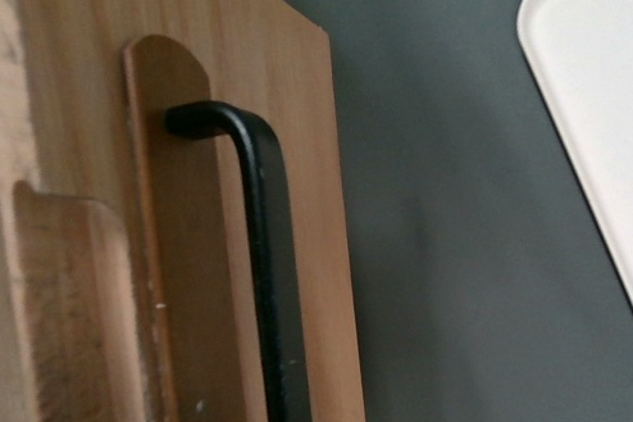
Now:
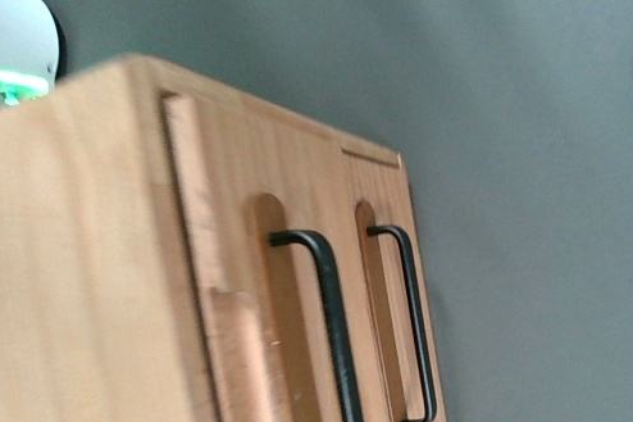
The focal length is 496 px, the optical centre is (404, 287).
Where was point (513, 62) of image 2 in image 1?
[382, 11]
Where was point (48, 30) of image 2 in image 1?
out of view
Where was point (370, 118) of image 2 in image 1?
hidden
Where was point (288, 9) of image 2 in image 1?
out of view
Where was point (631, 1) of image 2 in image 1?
out of view
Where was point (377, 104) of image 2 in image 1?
hidden
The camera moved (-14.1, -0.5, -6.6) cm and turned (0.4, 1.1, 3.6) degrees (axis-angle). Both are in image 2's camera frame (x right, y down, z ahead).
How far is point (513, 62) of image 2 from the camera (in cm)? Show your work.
In image 1: (382, 11)
Lens distortion: small
Without the rotation = (382, 11) rotated by (-0.4, -1.1, -3.6) degrees = (355, 17)
Parallax in x = 355 - 513 = -158 px
Pixels from centre = 355 - 404 = -49 px
Depth = (focal length * move right - pixels from centre * move ahead) / parallax = (496 * (-14.1) - (-49) * (-6.6)) / (-158) = (-6993.6 - 323.4) / (-158) = -7317 / (-158) = 46.3 cm
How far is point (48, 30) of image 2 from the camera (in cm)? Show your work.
In image 1: out of view, so can't triangulate
Depth by eye ≈ 61.5 cm
